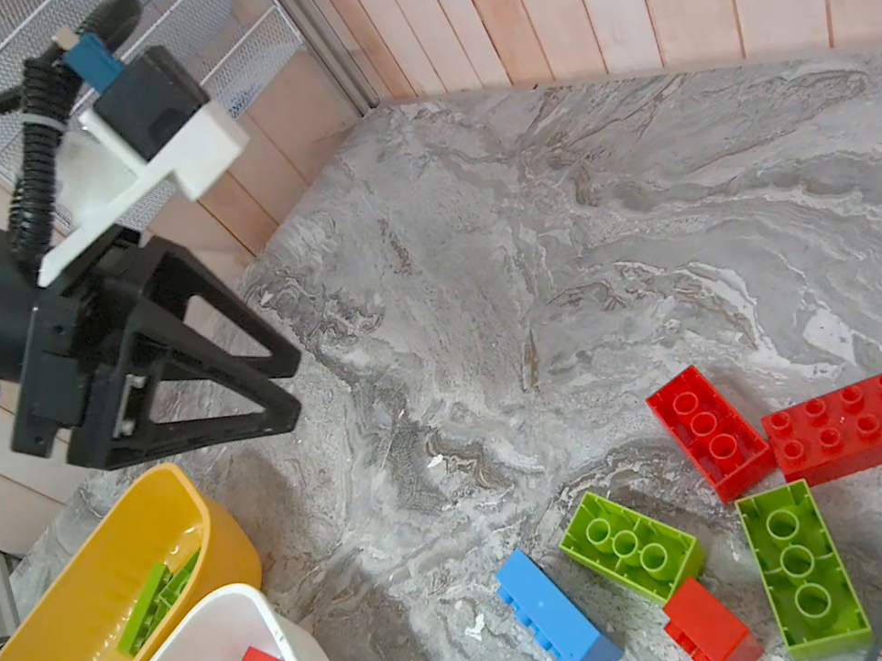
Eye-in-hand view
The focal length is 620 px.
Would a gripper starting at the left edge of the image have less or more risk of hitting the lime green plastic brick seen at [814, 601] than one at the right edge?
less
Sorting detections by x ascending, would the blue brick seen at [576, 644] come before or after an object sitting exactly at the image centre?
after
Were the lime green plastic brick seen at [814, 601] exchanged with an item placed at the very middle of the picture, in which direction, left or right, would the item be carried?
right
